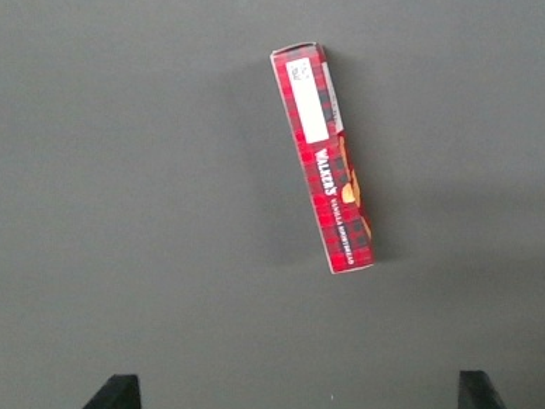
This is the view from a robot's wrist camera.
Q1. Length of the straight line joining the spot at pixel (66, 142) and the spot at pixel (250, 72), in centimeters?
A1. About 22.6 cm.

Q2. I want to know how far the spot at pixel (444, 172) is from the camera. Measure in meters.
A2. Looks like 0.573 m.

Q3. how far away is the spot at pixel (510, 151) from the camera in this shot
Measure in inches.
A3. It's roughly 21.8 in from the lens.

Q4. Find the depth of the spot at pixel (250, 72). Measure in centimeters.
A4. Close to 58.3 cm.

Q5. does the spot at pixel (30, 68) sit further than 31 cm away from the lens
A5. Yes

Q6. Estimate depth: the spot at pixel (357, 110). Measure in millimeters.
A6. About 573 mm.

